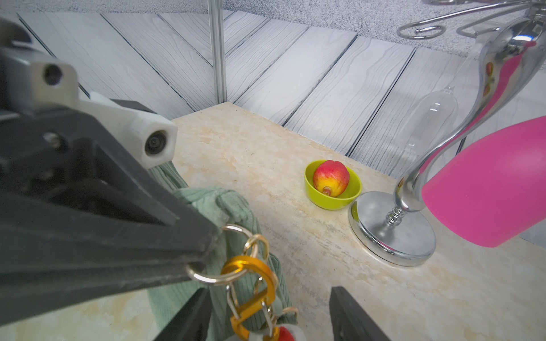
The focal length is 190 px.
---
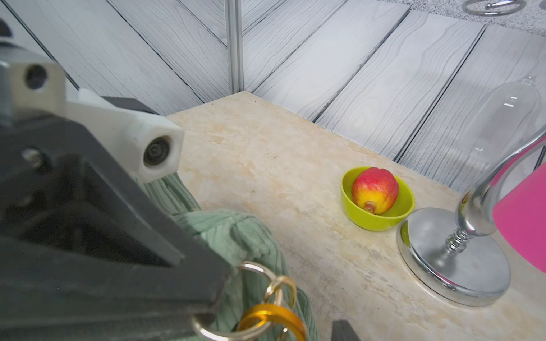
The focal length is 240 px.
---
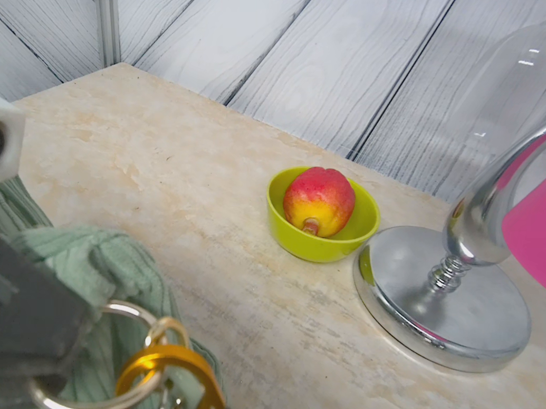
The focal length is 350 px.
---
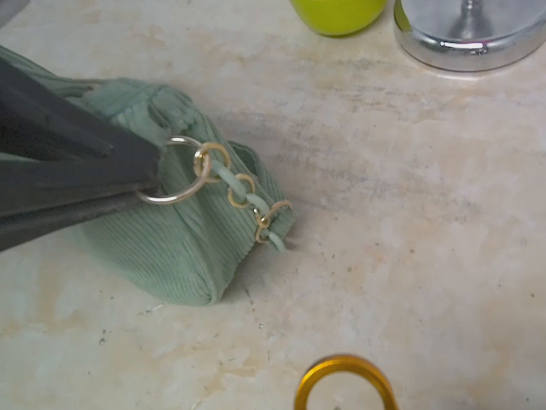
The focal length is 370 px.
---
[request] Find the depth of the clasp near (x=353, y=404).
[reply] 20.6 centimetres
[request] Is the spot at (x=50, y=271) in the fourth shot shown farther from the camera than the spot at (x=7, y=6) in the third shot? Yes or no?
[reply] no
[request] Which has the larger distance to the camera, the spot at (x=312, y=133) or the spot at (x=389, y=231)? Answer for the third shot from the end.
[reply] the spot at (x=312, y=133)
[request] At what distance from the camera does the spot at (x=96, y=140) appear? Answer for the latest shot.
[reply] 14.7 centimetres
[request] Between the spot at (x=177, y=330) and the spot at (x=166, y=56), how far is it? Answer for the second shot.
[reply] 59.8 centimetres
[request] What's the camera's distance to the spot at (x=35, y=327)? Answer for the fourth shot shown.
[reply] 31.7 centimetres
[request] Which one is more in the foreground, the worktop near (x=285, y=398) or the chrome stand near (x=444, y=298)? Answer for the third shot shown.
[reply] the worktop
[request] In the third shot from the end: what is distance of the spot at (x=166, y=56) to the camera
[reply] 56.3 centimetres
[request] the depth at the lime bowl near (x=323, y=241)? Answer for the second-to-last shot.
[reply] 34.0 centimetres
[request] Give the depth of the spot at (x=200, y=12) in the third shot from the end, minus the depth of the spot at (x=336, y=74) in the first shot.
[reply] 11.7 centimetres
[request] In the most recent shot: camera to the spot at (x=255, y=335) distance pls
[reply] 24.9 centimetres
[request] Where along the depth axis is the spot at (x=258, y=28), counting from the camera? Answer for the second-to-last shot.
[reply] 52.0 centimetres
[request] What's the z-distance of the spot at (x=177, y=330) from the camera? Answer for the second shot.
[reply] 7.1 centimetres
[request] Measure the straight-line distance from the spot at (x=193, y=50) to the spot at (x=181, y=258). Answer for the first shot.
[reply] 64.1 centimetres
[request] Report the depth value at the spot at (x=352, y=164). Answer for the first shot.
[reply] 48.3 centimetres
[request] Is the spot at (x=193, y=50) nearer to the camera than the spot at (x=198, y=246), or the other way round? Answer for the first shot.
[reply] the spot at (x=198, y=246)
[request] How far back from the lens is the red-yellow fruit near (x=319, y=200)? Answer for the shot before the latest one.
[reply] 35.5 centimetres
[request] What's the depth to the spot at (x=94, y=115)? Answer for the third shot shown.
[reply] 48.2 centimetres
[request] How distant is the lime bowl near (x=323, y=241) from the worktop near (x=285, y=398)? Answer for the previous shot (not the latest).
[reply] 12.8 centimetres
